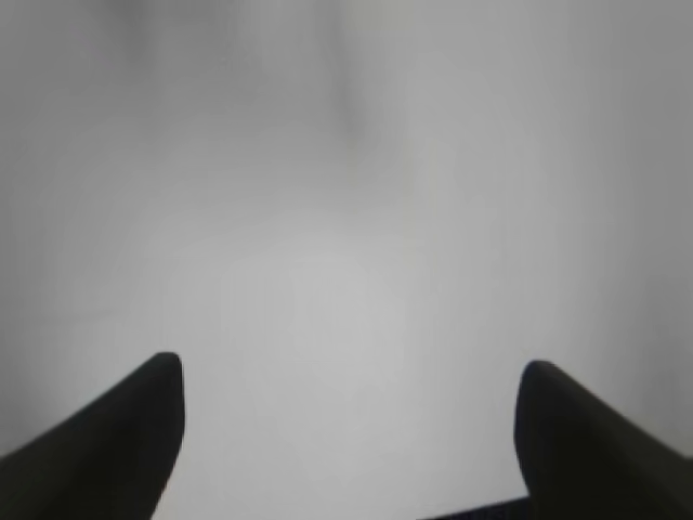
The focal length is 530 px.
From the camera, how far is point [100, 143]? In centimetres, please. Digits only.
24.3

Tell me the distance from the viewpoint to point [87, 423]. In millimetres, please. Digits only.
87

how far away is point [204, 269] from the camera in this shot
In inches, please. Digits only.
9.9

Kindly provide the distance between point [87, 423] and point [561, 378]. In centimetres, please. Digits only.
8.7

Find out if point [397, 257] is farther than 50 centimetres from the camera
No

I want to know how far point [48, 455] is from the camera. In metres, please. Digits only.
0.078

